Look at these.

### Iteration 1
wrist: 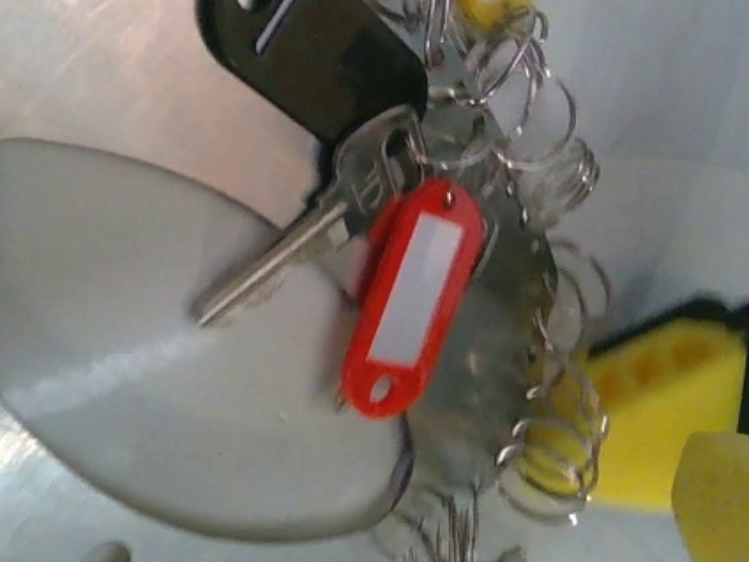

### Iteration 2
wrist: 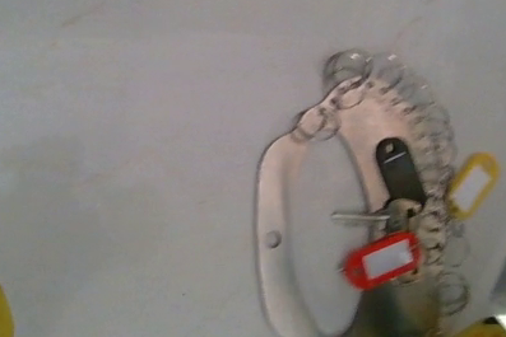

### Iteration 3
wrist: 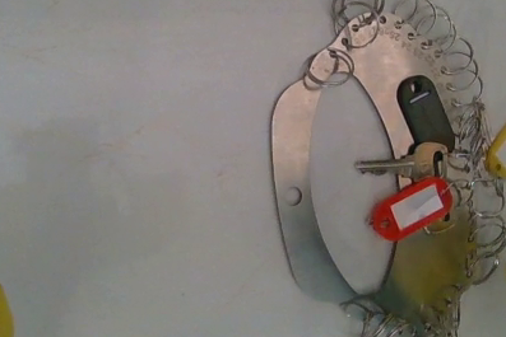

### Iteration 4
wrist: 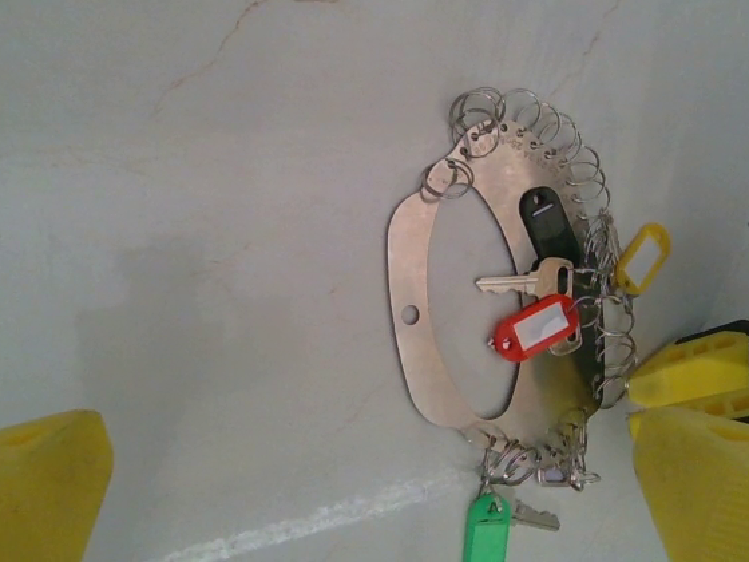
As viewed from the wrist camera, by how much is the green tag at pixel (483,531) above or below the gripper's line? Down: 0.163 m
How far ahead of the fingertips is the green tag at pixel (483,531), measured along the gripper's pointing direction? 0.097 m
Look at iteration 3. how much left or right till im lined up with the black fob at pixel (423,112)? Right: 0.090 m
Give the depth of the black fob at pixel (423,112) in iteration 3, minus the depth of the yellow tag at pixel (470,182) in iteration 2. -0.049 m
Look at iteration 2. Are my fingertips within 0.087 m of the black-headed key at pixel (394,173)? Nope
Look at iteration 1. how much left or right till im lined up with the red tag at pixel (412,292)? Right: 0.017 m
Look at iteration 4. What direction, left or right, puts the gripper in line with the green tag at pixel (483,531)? Right
